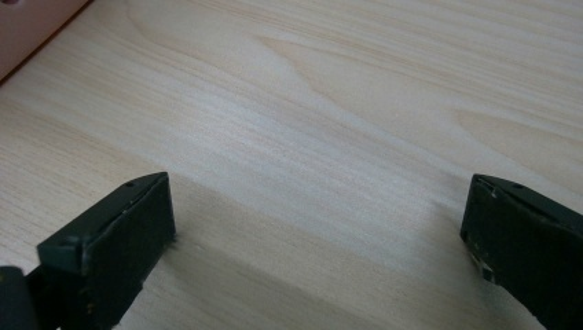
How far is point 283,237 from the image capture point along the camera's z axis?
97 millimetres

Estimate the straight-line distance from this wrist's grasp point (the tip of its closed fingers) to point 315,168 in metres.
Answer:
0.008

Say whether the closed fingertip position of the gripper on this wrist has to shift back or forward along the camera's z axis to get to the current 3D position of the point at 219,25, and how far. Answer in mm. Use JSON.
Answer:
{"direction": "forward", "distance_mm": 21}

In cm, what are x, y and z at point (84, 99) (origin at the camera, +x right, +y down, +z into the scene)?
(-8.2, -2.6, 11.8)

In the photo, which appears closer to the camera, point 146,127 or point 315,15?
point 146,127

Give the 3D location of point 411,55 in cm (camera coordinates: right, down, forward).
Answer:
(5.2, -4.7, 12.7)

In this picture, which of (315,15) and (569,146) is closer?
(569,146)

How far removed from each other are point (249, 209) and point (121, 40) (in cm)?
9.7

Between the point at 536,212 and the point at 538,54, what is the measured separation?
100 millimetres

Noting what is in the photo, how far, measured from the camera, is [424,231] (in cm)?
9.8

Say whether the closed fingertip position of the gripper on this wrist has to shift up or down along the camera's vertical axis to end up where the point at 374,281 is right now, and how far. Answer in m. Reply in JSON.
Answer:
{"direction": "down", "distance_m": 0.029}

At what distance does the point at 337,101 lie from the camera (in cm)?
11.8

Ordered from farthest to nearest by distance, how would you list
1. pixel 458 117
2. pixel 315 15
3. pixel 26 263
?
1. pixel 315 15
2. pixel 458 117
3. pixel 26 263

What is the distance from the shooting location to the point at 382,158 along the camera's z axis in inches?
4.25

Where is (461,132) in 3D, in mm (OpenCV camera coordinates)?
(64, -12, 112)

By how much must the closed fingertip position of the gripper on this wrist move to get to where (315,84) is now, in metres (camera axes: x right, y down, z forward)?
(0.001, -0.039, 0.009)

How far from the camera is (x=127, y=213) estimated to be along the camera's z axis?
0.211 ft

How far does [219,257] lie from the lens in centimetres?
9.4

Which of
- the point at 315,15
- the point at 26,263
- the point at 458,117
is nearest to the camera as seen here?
the point at 26,263

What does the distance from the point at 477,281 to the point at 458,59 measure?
8.9cm

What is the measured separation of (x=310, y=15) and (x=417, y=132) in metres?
0.072

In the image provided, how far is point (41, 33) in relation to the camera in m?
0.124

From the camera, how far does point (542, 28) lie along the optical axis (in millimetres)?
133

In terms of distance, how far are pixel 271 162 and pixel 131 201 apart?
0.050 metres

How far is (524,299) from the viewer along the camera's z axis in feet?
0.216

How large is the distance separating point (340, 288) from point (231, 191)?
0.047m
